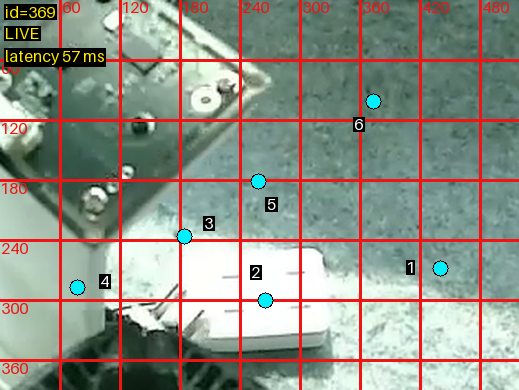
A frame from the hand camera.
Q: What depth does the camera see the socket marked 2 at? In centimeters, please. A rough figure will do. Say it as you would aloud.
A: Twenty-five centimetres.
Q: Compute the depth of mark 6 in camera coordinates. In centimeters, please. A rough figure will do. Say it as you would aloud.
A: Thirty-one centimetres.
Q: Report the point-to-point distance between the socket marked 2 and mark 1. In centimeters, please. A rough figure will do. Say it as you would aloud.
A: Seven centimetres.
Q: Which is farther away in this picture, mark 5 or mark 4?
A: Mark 5.
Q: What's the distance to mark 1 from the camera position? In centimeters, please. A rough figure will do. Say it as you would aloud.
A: Twenty-eight centimetres.
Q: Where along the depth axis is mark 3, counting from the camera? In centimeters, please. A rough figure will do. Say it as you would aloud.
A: Twenty-seven centimetres.
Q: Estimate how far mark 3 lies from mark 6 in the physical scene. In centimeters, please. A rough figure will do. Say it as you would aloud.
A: Ten centimetres.
